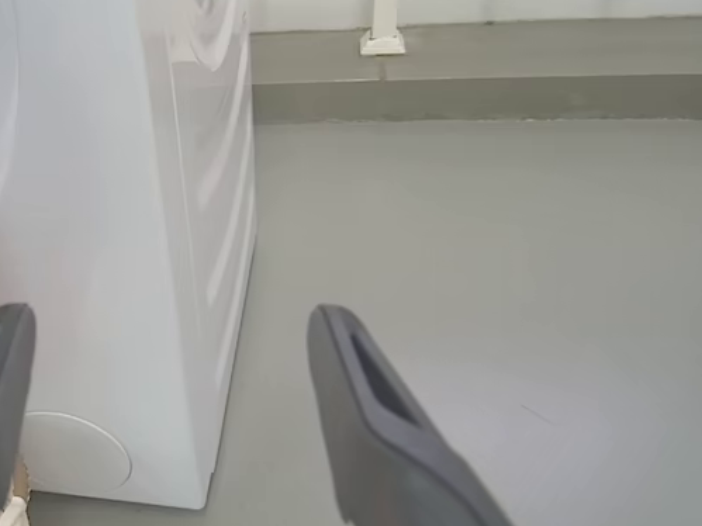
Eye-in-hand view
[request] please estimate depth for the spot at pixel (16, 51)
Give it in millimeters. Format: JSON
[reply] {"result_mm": 356}
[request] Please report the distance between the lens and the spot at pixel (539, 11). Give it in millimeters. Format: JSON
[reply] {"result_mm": 1477}
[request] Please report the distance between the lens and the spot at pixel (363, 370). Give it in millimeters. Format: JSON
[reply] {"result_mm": 100}
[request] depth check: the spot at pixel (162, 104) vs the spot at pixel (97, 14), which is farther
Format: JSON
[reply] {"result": "spot at pixel (162, 104)"}
